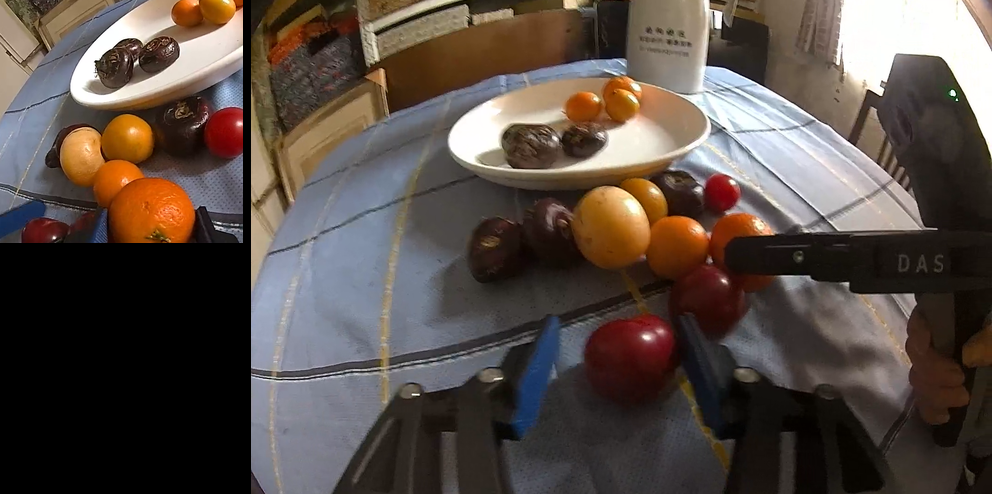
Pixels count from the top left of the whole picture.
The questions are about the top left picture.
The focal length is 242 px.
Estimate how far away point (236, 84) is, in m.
0.178
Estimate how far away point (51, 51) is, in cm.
61.7
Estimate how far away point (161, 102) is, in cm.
17.1
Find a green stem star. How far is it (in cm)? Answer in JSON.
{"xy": [158, 237], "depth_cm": 10.3}
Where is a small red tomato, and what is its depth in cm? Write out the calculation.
Pixel: (228, 132)
Edge pixels: (217, 156), (241, 108)
Size in pixels = √((241 − 217)² + (156 − 108)²) = 54 px
True size ≈ 3.1 cm
Depth = focal length × true size ÷ size in pixels = 242 × 3.1 ÷ 54 = 13.9 cm
